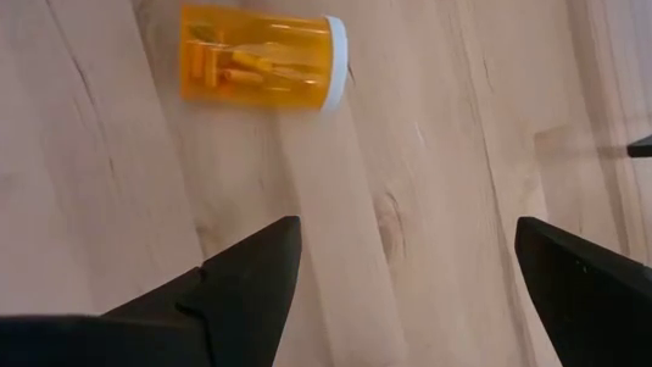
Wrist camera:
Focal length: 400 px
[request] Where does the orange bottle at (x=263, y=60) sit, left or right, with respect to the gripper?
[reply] Left.
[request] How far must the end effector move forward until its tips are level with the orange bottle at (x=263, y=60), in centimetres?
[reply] Around 8.2 centimeters.
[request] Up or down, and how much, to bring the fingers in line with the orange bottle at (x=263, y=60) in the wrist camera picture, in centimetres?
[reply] 3.7 centimeters up.
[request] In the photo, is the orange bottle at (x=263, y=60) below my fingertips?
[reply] No.
